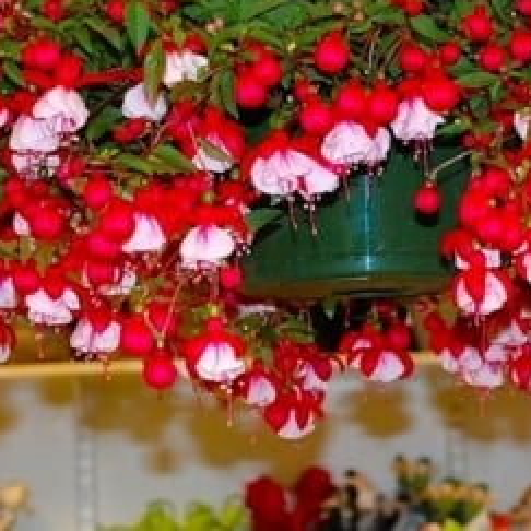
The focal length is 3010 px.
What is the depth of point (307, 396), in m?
2.53
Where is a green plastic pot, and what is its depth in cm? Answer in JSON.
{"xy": [359, 239], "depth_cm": 230.5}
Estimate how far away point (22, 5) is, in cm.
220.8
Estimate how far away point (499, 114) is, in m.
2.19
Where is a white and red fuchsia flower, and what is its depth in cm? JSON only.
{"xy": [381, 352], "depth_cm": 255.1}
